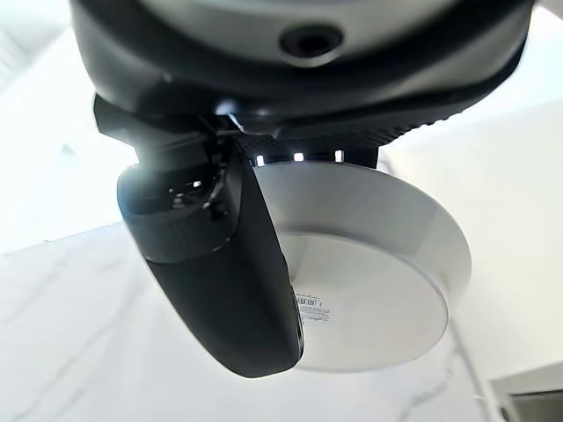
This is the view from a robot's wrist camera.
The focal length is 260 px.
The surface at (354, 169) sits 13 cm from the camera.
The 3D distance between the surface at (248, 324) and the surface at (223, 139) comes to 5 cm.
Between the surface at (281, 197) and the surface at (208, 336), the more distant from the lens is the surface at (281, 197).
The surface at (223, 139) is at a depth of 6 cm.
Weighing the surface at (248, 324) against the surface at (225, 36) for camera distance, the nearer is the surface at (225, 36).
